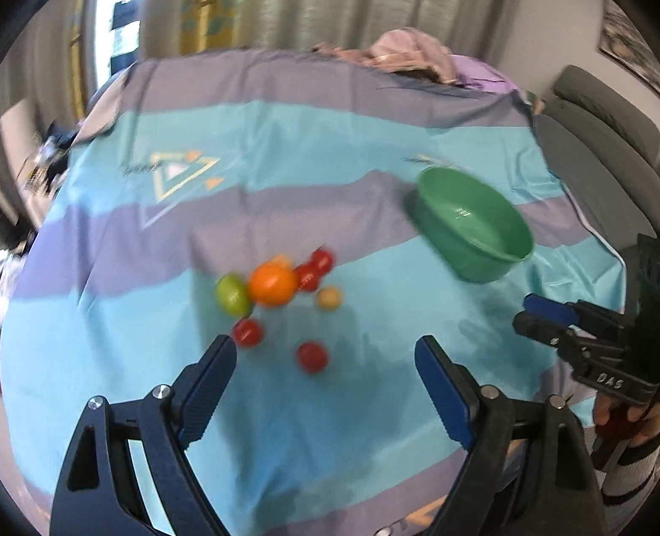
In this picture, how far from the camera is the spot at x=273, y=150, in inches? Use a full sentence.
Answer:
Measured from the camera, the spot at x=273, y=150 is 17.0 inches away.
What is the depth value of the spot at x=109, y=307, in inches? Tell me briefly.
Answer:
The spot at x=109, y=307 sits 7.9 inches from the camera.
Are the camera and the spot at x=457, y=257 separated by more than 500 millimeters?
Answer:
no
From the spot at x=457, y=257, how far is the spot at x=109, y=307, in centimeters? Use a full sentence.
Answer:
A straight line from the spot at x=457, y=257 to the spot at x=109, y=307 would be 40.7 centimeters long.
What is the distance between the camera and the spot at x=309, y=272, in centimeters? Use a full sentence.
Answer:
The range from the camera to the spot at x=309, y=272 is 26.5 centimeters.
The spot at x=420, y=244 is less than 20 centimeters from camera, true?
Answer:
no
